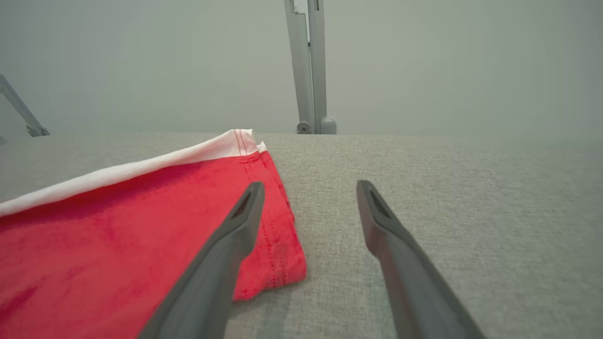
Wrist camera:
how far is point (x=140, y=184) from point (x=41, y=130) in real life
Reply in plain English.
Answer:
Just about 1059 mm.
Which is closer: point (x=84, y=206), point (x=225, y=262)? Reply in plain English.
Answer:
The closer one is point (x=225, y=262).
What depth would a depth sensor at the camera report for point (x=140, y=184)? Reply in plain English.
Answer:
Roughly 186 mm from the viewpoint.
